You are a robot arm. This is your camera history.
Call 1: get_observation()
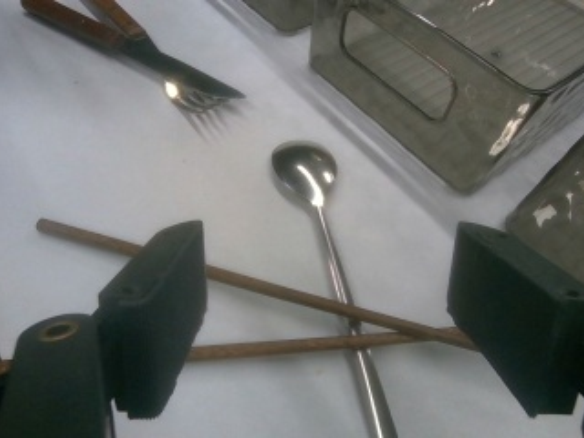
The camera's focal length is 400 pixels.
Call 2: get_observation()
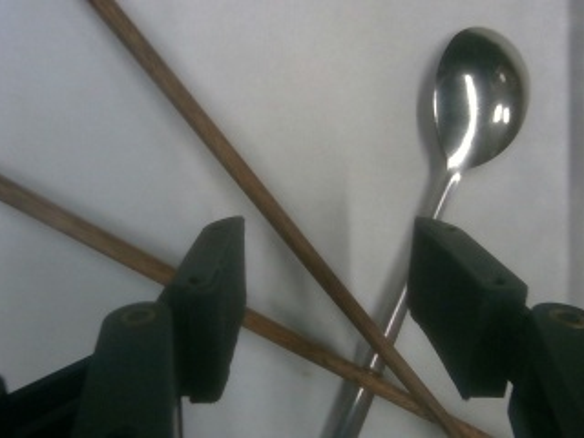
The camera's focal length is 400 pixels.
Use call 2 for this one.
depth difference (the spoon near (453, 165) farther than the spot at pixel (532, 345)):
78 mm.
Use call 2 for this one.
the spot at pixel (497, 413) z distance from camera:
152 mm.
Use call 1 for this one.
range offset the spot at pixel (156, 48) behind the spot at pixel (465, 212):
55 mm.
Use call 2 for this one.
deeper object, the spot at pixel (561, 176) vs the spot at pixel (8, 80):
The spot at pixel (561, 176).
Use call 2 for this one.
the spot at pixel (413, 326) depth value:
145 mm.
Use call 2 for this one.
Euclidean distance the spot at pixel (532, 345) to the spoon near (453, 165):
89 mm.
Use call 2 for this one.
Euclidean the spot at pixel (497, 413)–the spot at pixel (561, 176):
94 mm.
